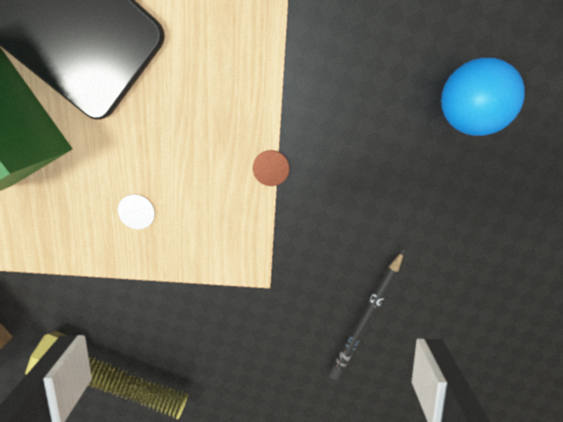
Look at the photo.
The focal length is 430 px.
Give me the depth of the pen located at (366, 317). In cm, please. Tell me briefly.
Maybe 30.7 cm.
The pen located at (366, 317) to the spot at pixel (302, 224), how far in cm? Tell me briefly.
Looks like 8.3 cm.
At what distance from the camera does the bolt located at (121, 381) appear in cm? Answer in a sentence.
Its depth is about 31.4 cm.
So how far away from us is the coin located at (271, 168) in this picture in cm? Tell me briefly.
Roughly 27.8 cm from the viewpoint.
